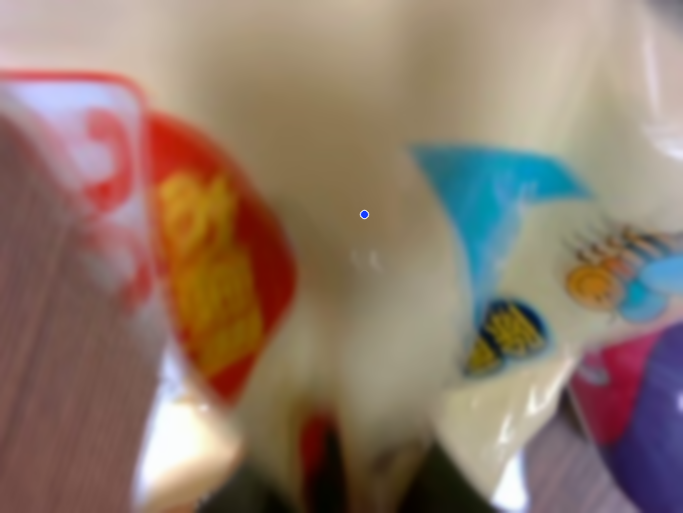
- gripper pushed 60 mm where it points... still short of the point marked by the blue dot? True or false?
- True
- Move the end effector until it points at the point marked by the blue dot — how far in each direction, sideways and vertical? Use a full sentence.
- The horizontal and vertical correction to target the point marked by the blue dot is 8 mm to the right and 3 mm up.
